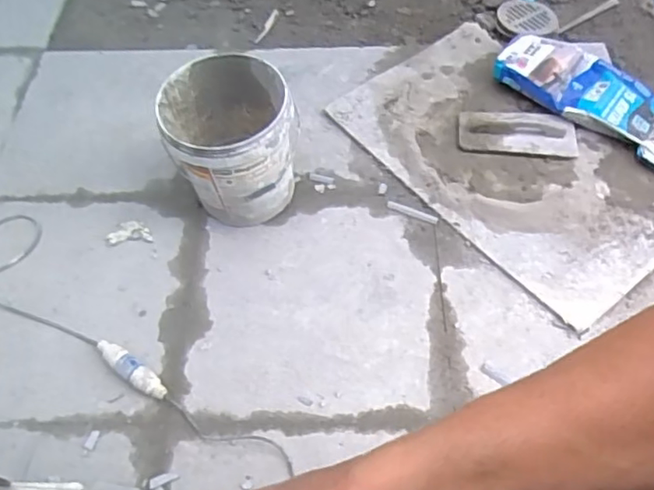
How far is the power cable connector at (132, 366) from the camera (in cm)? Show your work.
Endpoints: (97, 342), (165, 396)
True span ≈ 18.4 cm
Span in pixels = sqrt((165 - 97)^2 + (396 - 342)^2) = 87 px
Focal length ≈ 580 px
Depth = focal length * true span / span in pixels = 580 * 18.4 / 87 = 122.7 cm
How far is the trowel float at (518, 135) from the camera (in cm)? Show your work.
Endpoints: (457, 129), (576, 137)
True span ≈ 32.0 cm
Span in pixels = sqrt((576 - 457)^2 + (137 - 129)^2) = 119 px
Depth = focal length * true span / span in pixels = 580 * 32.0 / 119 = 156.0 cm
